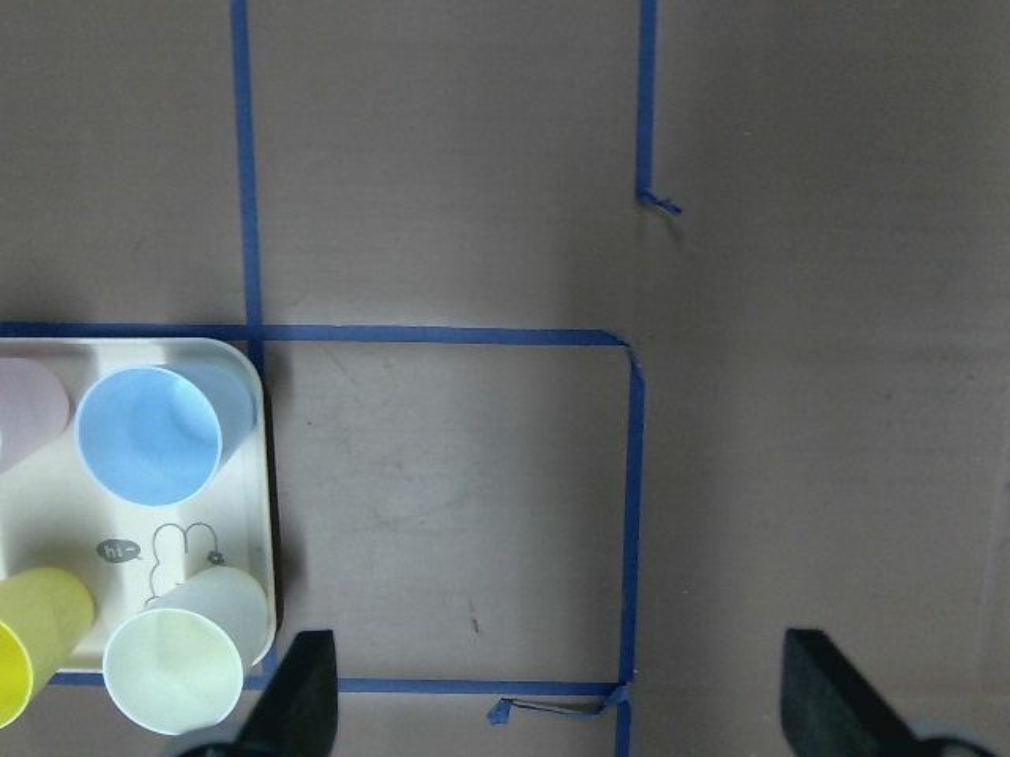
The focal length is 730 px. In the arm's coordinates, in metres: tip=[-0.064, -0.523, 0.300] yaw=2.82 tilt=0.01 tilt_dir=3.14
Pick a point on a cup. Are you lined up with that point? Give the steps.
Cup: pixel (160, 426)
Spot straight below the gripper: (527, 418)
Error right in the image: about -0.225 m
Error up in the image: about 0.003 m
Image right, in the arm's axes = (cos(yaw), sin(yaw)) = (cos(2.82), sin(2.82)) = (-0.949, 0.316)
Image up, in the arm's axes = (-sin(yaw), cos(yaw)) = (-0.316, -0.949)
Move = error right * image right + error up * image up = -0.225 * (-0.949, 0.316) + 0.003 * (-0.316, -0.949) = (0.213, -0.074) m
Target = tip + move = (-0.064, -0.523) + (0.213, -0.074) = (0.149, -0.597) m
Length of the move = sqrt(0.213^2 + (-0.074)^2) = 0.225 m
Lined up (within 0.02 m)? 0.225 >= 0.02, so no
